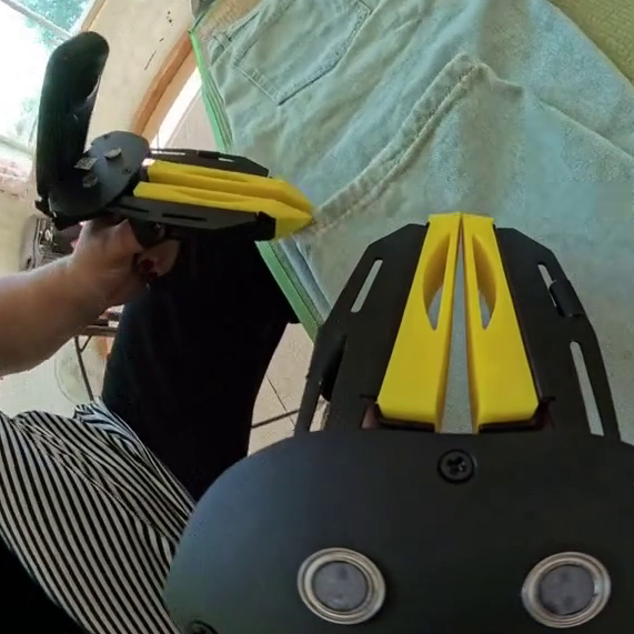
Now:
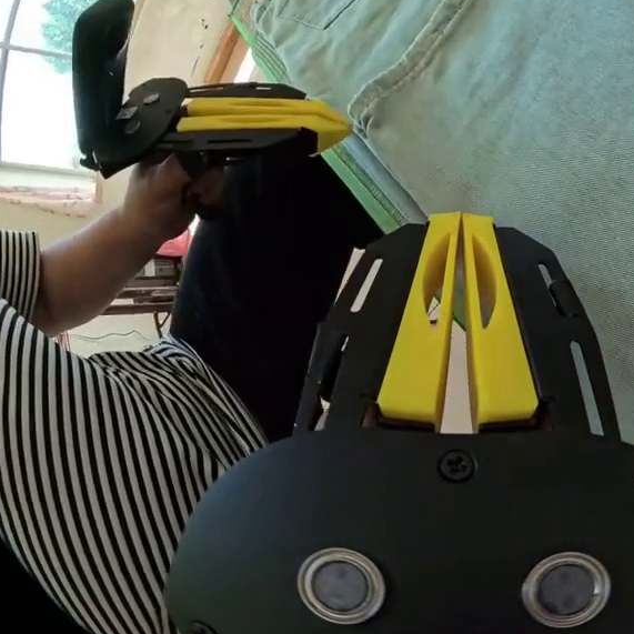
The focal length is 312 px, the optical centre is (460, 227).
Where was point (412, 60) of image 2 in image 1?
[364, 187]
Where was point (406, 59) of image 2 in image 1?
[358, 184]
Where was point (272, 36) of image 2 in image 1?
[224, 89]
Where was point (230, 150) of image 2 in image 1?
moved
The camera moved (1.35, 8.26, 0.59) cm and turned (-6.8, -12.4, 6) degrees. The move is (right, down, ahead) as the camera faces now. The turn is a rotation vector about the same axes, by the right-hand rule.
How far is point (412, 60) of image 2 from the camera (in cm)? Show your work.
Same point in image 1: (364, 187)
Lens distortion: too large to triangulate
Depth by eye ≈ 23.4 cm
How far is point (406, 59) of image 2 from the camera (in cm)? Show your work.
Same point in image 1: (358, 184)
Lens distortion: too large to triangulate
Depth by eye ≈ 23.4 cm
